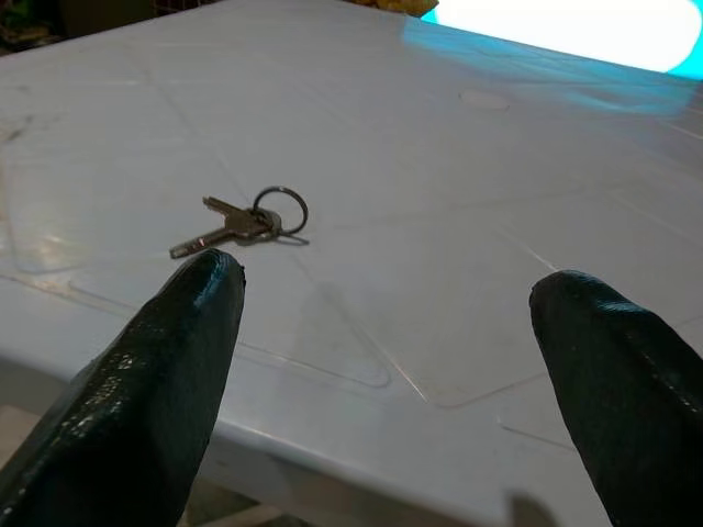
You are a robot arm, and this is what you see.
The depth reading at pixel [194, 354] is 7.1 cm.
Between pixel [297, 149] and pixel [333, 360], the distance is 17.5 cm.
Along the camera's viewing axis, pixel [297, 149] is 30.1 cm out.
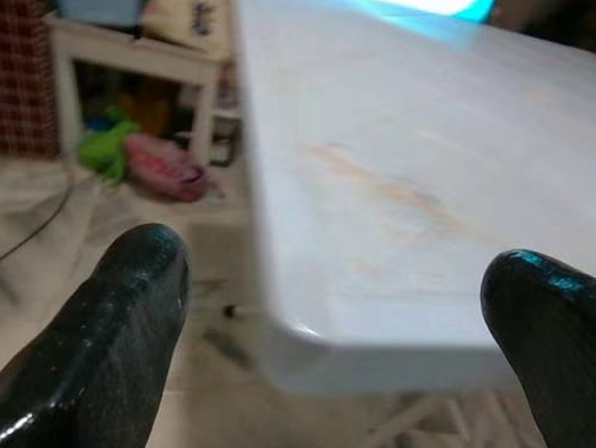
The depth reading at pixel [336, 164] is 33.2 cm.
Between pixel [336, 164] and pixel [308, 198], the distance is 5.1 cm.
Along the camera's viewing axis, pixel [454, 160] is 38.0 cm out.
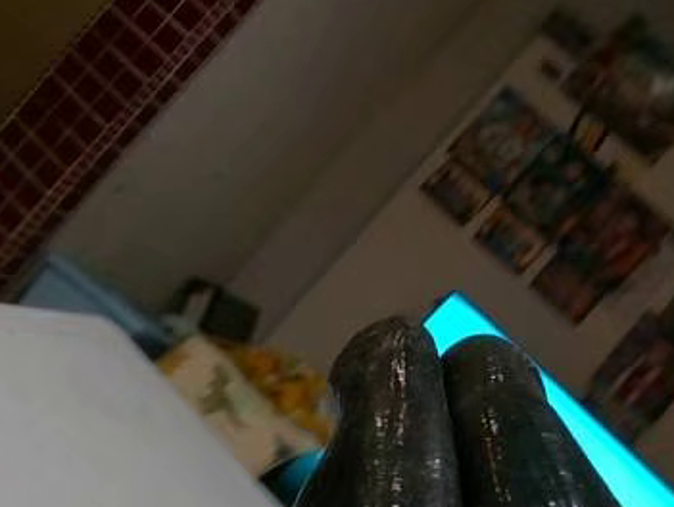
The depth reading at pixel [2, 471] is 40.7 cm.
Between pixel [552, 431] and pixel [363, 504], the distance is 2.1 cm.
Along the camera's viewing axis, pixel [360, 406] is 7.4 cm out.
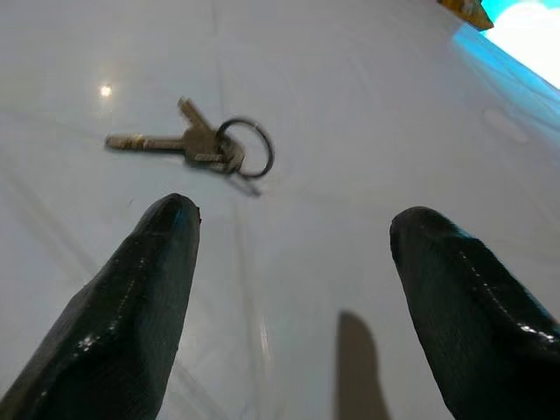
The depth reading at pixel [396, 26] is 40.2 cm.
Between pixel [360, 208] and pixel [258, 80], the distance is 9.9 cm.
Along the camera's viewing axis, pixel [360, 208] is 16.7 cm out.
